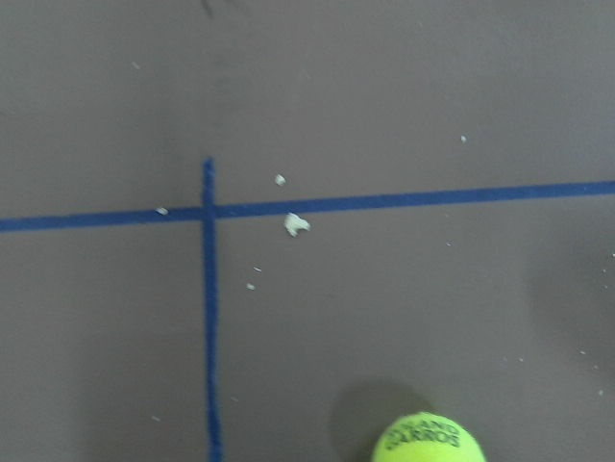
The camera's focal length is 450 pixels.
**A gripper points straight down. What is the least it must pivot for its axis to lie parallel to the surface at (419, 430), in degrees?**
around 18°

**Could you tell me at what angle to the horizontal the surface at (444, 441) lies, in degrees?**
around 60°

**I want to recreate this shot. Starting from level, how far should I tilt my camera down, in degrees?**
around 86°

